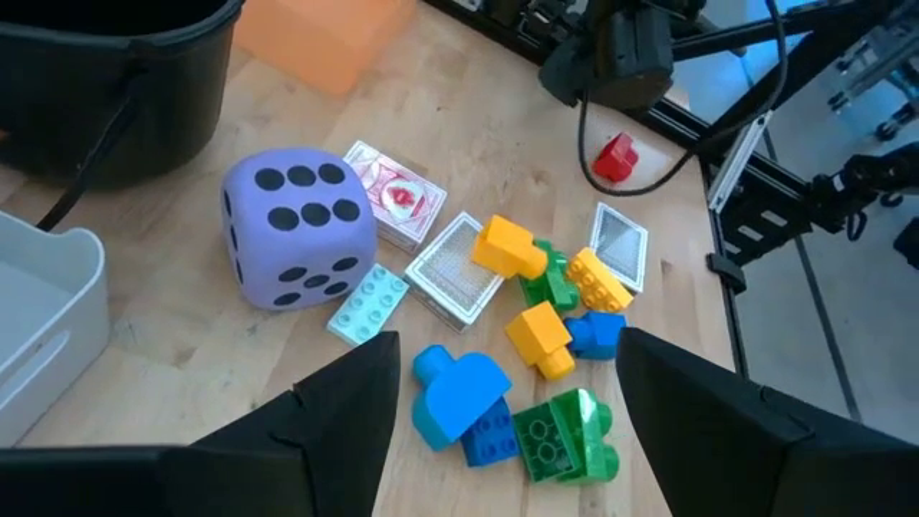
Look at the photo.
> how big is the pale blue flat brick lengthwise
Approx. 6.3 cm.
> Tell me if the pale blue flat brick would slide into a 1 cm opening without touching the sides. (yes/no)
No.
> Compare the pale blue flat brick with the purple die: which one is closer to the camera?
The purple die.
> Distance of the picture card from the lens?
Approx. 38.8 cm.
